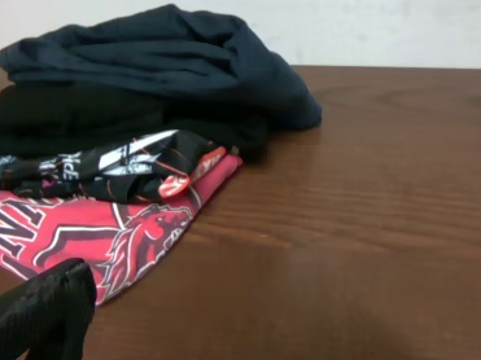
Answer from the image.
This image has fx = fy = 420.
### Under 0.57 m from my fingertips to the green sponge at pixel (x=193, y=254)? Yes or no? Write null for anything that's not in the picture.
null

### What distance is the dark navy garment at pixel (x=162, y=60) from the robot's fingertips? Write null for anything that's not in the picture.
around 0.29 m

